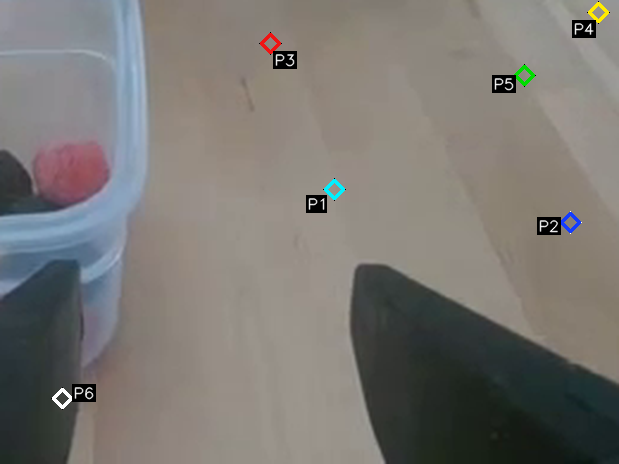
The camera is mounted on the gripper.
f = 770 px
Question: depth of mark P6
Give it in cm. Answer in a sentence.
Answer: I'd say 9.7 centimetres.

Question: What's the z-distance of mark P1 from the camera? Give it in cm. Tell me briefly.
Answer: 29.8 centimetres, roughly.

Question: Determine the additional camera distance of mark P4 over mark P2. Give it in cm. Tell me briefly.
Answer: 10.5 centimetres farther.

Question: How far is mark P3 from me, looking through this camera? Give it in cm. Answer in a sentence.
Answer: The camera is 36.5 centimetres from mark P3.

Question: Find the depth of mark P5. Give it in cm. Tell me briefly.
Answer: Roughly 36.2 centimetres.

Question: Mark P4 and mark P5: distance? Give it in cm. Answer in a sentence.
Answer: It's about 7.0 centimetres.

